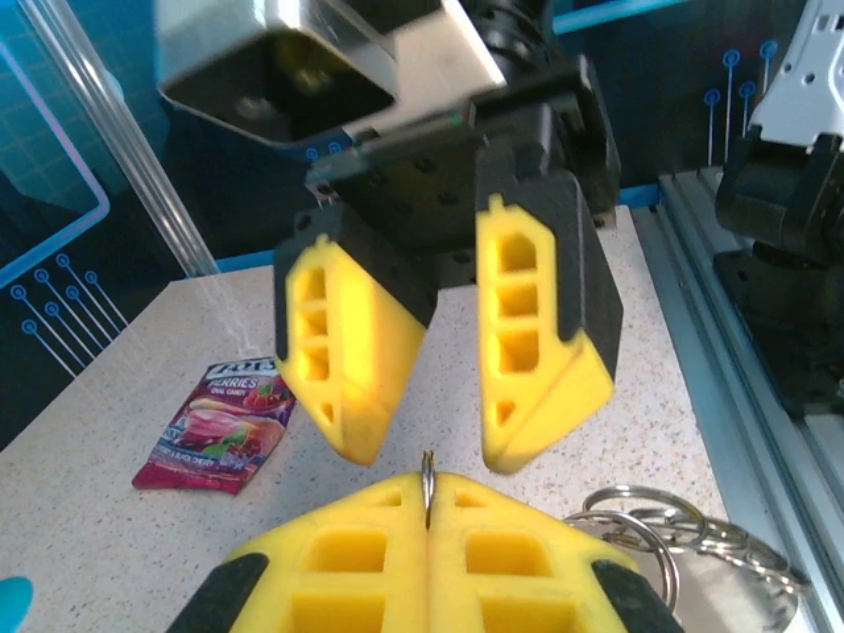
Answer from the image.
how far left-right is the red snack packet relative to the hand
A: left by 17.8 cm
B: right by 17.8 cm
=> A: left by 17.8 cm
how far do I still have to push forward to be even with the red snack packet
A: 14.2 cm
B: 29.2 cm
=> B: 29.2 cm
